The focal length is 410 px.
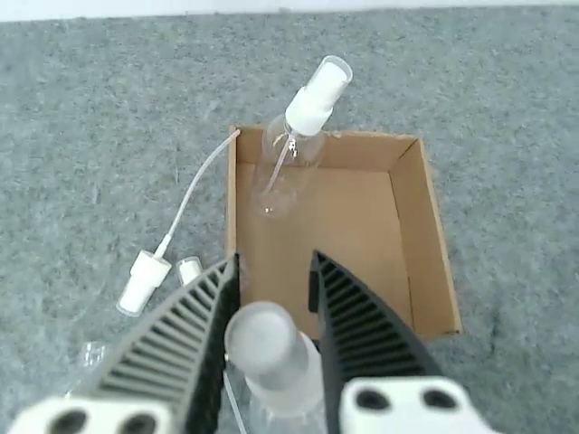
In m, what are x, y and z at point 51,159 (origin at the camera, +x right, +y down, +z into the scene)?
(-0.220, -0.056, 0.378)

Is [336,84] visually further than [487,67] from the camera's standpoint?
No

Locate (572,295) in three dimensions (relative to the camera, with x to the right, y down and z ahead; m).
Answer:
(0.264, 0.070, 0.382)

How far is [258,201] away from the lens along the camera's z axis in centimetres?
37.1

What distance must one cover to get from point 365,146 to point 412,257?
0.364 feet

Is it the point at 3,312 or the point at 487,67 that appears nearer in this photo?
the point at 3,312

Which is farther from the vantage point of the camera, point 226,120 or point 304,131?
point 226,120

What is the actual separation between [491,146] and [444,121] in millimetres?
57

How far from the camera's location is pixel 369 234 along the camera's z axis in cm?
39.1

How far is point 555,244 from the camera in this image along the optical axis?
403 mm

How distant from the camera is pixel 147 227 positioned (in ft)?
1.192

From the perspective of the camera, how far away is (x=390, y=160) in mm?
406

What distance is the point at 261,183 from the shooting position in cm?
35.0

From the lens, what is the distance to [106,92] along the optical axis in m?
0.418

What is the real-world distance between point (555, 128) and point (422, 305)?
28.2cm

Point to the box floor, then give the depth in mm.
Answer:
(348, 235), 387 mm

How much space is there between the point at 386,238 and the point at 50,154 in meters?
0.325

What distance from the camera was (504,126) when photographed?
457 mm
